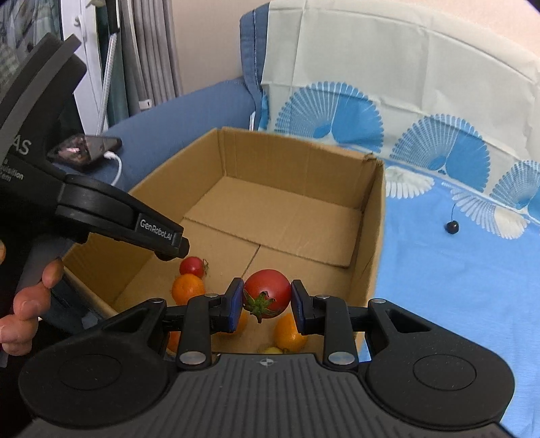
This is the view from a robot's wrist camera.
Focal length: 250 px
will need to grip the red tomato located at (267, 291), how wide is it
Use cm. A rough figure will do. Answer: 3 centimetres.
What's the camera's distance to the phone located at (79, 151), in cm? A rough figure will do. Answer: 29 centimetres.
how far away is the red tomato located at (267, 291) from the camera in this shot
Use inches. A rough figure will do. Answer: 5 inches.
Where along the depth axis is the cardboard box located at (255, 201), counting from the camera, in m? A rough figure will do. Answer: 0.42 metres.
